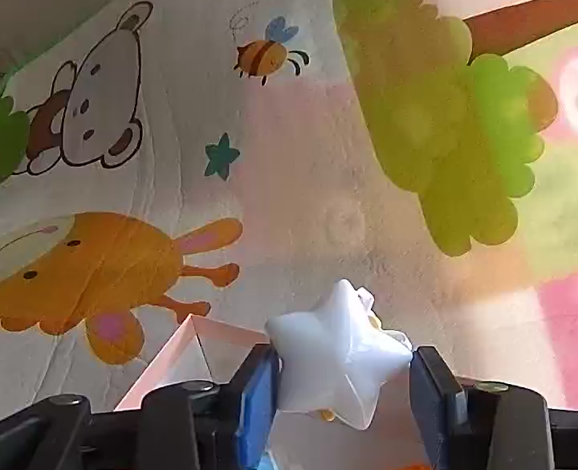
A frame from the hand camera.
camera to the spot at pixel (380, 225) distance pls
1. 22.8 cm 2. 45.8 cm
2.
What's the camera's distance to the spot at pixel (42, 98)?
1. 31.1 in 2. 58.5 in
1.
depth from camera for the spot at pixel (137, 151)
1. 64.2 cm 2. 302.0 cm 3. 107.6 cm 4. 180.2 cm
1.
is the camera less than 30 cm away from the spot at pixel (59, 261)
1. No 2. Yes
1.
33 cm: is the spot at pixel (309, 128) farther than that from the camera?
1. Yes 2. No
1.
